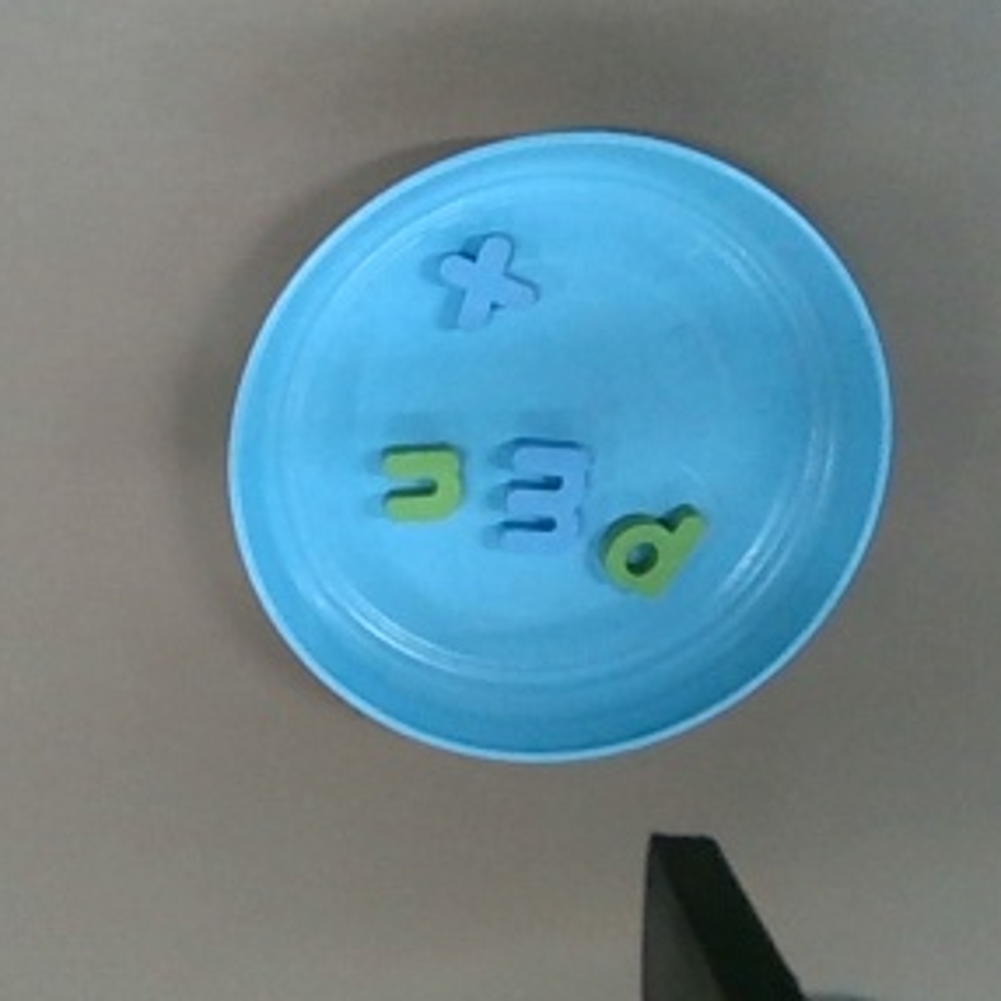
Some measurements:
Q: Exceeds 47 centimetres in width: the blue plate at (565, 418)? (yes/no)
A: no
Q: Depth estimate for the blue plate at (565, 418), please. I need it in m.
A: roughly 0.427 metres
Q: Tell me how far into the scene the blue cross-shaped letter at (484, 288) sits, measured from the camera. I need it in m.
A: roughly 0.409 metres
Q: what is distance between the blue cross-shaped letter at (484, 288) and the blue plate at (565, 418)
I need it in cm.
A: roughly 5.1 centimetres
